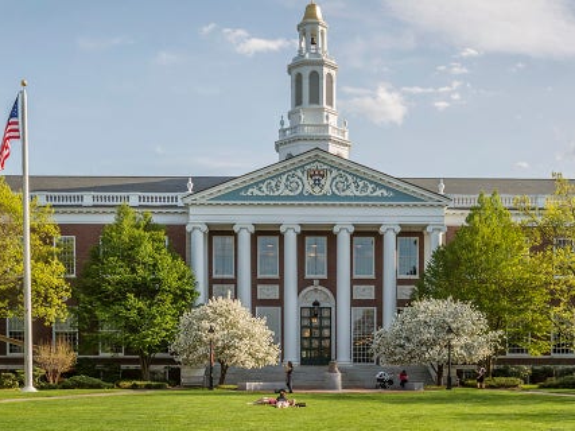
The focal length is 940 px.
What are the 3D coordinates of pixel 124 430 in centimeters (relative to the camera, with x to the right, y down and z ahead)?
(-368, 486, 2144)

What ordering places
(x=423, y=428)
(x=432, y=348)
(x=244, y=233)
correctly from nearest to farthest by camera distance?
1. (x=423, y=428)
2. (x=432, y=348)
3. (x=244, y=233)

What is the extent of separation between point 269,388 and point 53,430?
22585 mm

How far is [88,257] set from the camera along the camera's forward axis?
56.2m

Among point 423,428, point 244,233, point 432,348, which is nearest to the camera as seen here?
point 423,428

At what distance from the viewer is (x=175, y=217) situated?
5714 cm

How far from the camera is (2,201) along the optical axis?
159 ft

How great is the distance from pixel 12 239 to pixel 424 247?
78.6ft

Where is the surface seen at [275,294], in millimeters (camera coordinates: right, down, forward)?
(-731, 4769, 57112)

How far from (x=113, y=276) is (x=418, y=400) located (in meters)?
22.4

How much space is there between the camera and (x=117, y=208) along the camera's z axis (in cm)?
5247

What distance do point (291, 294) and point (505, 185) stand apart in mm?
19154

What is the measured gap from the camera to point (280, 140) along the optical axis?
213 ft

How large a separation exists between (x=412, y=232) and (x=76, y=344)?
21.3m

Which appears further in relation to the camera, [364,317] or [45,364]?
[364,317]

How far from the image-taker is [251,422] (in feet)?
77.6

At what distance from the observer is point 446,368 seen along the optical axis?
1998 inches

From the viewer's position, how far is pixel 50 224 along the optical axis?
51.8 metres

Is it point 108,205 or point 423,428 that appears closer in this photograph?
point 423,428

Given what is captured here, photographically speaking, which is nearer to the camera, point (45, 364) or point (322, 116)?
point (45, 364)

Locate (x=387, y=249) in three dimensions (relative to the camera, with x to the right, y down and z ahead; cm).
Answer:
(582, 201, 5491)

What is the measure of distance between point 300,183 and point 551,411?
29709mm

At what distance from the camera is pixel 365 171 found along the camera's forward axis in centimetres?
5479
